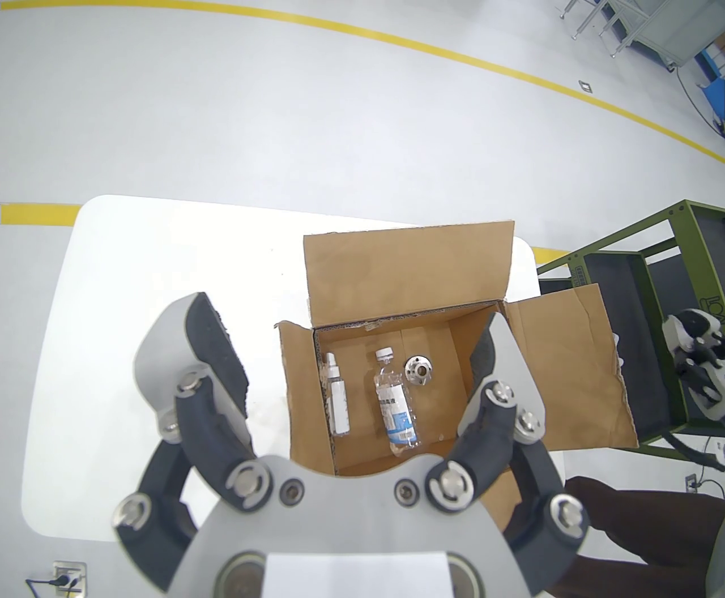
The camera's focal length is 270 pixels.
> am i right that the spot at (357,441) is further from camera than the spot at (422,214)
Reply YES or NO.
NO
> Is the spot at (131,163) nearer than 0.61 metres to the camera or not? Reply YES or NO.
NO
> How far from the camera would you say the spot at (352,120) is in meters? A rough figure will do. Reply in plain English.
Roughly 1.5 metres.
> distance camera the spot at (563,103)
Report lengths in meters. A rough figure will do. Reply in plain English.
1.9 metres or so.
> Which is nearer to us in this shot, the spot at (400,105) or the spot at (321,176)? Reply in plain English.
Pretty sure it's the spot at (321,176).
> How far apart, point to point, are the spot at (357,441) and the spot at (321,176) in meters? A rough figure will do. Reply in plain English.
Looks like 1.2 metres.
